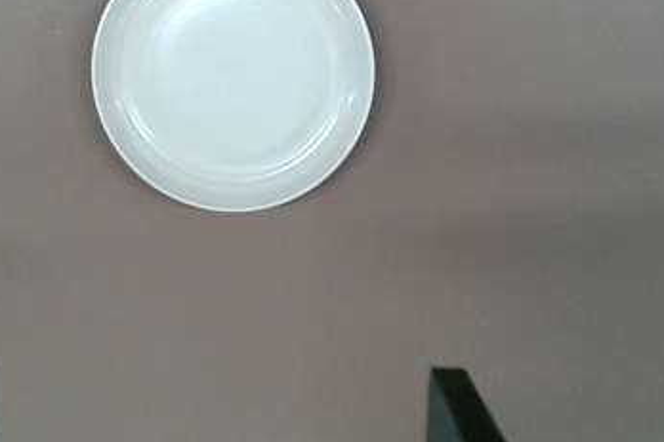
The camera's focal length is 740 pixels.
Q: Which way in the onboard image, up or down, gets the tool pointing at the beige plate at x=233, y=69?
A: up
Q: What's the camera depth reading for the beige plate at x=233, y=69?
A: 53.8 cm
